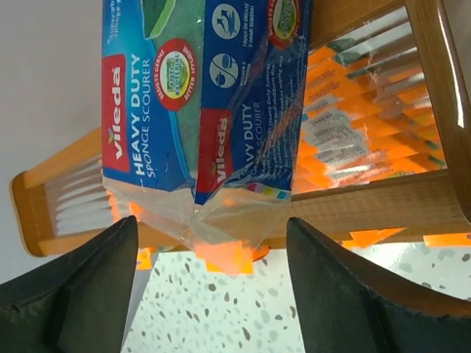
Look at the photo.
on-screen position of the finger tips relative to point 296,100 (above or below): below
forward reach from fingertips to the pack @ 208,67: 0.034 m
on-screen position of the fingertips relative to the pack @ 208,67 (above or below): below
